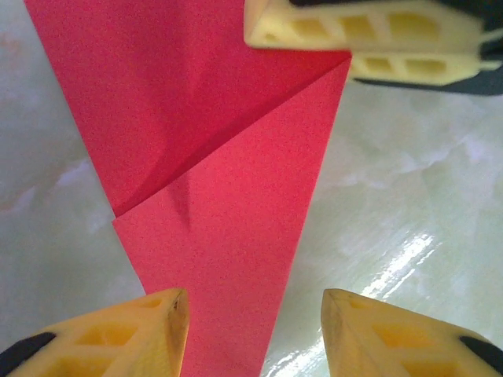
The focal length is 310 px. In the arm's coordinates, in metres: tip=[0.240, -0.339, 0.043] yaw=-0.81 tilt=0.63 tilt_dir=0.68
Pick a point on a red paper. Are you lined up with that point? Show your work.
Red paper: pixel (217, 235)
Where the gripper would land, going straight down: (251, 271)
Gap right in the image ≈ -0.014 m
Gap up in the image ≈ 0.014 m
Image right, in the arm's axes = (cos(yaw), sin(yaw)) = (cos(-0.81), sin(-0.81)) = (0.689, -0.724)
Image up, in the arm's axes = (-sin(yaw), cos(yaw)) = (0.724, 0.689)
Move = gap right × image right + gap up × image up = -0.014 × (0.689, -0.724) + 0.014 × (0.724, 0.689) = (0.000, 0.020) m
New position = tip + move = (0.240, -0.339) + (0.000, 0.020) = (0.240, -0.319) m
Length of the move = √(0.000² + 0.020²) = 0.02000 m
Lined up (within 0.02 m)? 0.02000 ≥ 0.02, so no
